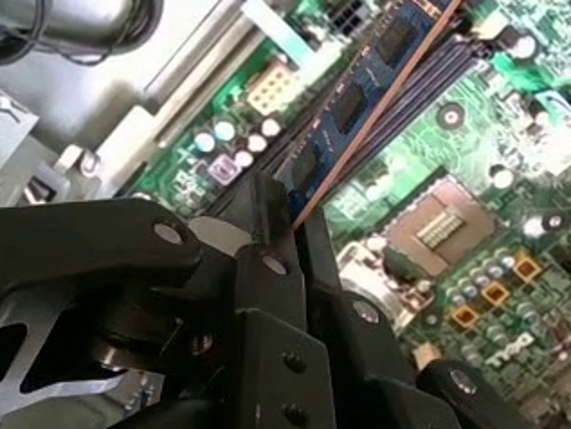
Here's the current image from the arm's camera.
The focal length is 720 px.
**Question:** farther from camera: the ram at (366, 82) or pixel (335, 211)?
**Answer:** Of the ram at (366, 82) and pixel (335, 211), the one farther from the camera is pixel (335, 211).

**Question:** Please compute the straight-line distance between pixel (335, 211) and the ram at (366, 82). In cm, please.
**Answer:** Taking depth into account, pixel (335, 211) and the ram at (366, 82) are 18.7 centimeters apart.

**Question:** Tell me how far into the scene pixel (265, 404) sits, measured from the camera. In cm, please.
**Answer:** Looking through the camera, pixel (265, 404) is about 7.8 centimeters away.

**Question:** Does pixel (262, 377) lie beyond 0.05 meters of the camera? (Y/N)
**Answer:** Y

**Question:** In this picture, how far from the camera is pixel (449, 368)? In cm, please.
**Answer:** Measured from the camera, pixel (449, 368) is 12.0 centimeters away.

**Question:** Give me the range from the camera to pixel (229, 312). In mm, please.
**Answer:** Looking through the camera, pixel (229, 312) is about 106 millimeters away.

